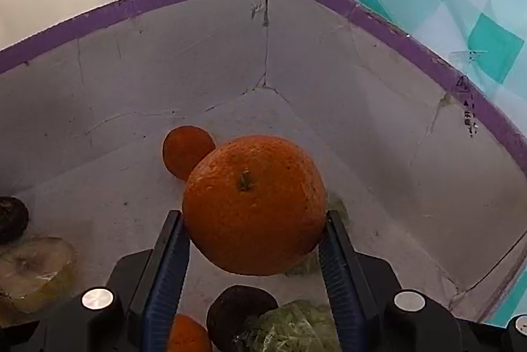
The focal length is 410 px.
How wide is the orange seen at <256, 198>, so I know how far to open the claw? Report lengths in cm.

approx. 4.0 centimetres

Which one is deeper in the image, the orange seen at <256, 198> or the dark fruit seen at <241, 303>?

the dark fruit

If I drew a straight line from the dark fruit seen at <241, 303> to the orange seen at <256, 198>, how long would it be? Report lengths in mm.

approx. 130 millimetres

